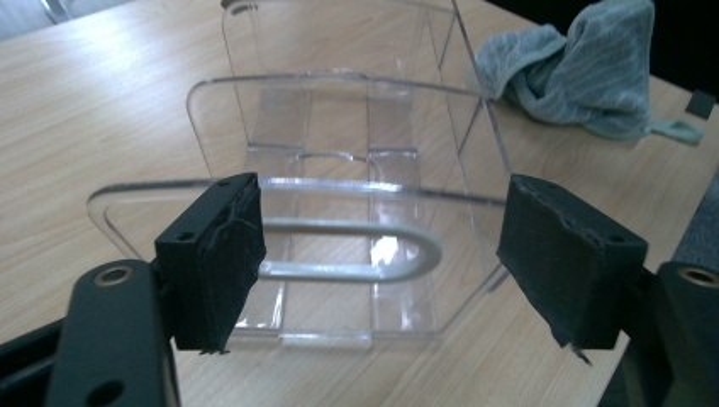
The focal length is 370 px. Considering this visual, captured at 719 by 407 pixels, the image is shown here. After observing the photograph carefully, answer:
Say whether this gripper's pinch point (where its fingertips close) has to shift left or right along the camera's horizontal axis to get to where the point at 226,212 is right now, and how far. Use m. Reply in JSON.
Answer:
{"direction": "left", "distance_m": 0.035}

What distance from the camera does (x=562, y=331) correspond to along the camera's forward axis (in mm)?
82

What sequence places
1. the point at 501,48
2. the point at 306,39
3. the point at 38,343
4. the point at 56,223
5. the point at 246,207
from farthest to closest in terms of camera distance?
the point at 306,39
the point at 501,48
the point at 56,223
the point at 246,207
the point at 38,343

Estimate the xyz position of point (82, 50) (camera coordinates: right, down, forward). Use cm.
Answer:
(-29.1, -16.2, 38.3)

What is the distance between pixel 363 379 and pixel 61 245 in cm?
22.3

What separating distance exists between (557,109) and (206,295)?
34.6cm

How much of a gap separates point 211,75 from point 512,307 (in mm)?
344

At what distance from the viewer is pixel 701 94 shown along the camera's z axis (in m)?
0.389

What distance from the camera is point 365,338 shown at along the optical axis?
225mm

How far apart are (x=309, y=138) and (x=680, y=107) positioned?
38.1cm

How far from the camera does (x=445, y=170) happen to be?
12.12 inches

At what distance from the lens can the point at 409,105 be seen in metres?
0.356

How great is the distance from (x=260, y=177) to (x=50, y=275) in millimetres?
150

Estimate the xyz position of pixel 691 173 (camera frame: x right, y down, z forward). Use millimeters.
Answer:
(292, -26, 321)

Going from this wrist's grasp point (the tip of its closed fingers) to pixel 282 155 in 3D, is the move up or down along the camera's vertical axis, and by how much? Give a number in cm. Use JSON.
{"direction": "up", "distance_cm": 3.6}

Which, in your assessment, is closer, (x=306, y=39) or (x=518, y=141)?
(x=518, y=141)

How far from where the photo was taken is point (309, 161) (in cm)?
30.8

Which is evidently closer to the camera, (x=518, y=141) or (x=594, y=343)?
(x=594, y=343)

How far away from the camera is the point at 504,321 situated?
0.237 metres

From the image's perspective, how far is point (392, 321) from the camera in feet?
0.763

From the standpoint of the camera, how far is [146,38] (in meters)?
0.402

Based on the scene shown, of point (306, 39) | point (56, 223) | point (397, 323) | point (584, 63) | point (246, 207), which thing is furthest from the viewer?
point (306, 39)

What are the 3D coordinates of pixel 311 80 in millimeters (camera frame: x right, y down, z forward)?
(-49, -125, 372)

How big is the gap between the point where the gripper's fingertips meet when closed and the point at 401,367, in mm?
150

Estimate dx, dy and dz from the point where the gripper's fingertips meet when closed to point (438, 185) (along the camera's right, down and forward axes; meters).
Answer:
(0.059, -0.010, 0.191)

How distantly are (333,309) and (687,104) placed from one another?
0.422m

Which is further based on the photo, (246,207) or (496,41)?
(496,41)
